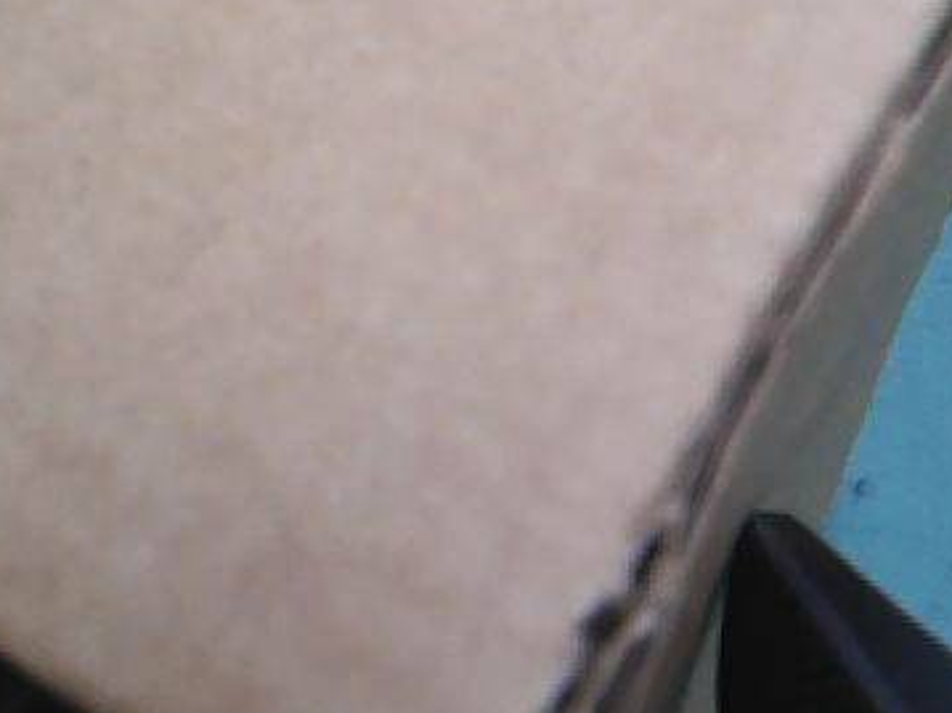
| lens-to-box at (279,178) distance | 9.1 cm. |
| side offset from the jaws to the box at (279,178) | 1.2 cm left. |
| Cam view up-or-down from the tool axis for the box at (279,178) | Up. |
